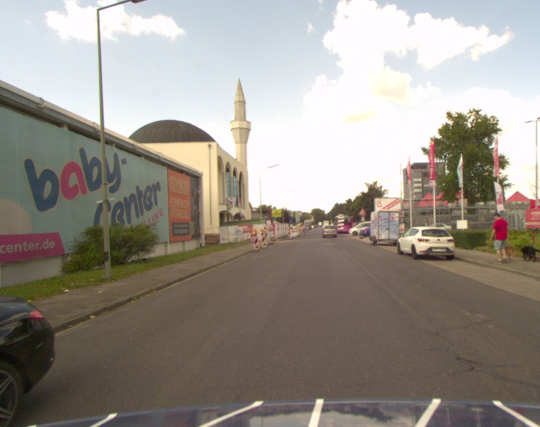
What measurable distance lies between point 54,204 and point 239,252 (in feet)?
33.1

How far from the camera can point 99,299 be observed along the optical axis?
9.19 metres

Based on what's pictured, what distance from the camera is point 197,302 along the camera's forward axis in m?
8.29

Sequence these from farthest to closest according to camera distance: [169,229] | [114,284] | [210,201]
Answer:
[210,201]
[169,229]
[114,284]

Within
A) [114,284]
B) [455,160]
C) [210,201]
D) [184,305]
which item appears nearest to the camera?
[184,305]

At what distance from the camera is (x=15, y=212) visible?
50.4 ft

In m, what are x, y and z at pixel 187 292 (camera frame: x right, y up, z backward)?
(-2.19, -2.20, -9.89)

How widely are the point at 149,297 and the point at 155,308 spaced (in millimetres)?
1465

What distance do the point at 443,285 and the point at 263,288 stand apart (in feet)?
15.9

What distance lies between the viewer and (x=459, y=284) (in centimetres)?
881

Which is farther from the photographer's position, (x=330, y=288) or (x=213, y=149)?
(x=213, y=149)

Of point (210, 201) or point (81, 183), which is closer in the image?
point (81, 183)

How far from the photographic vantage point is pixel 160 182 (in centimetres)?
2787

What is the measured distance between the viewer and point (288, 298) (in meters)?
7.88

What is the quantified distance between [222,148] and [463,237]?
1338 inches

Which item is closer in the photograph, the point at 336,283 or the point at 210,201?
the point at 336,283

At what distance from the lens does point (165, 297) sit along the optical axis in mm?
9497

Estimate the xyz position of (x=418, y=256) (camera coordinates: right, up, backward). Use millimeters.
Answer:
(6348, -1839, -13795)

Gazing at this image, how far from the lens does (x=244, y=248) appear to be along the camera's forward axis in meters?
27.2

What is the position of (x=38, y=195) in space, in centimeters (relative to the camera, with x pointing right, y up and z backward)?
(-966, 71, -1649)

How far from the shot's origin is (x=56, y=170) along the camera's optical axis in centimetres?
1759

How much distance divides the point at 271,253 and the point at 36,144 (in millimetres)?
12541

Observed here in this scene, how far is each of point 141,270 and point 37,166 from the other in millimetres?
6949
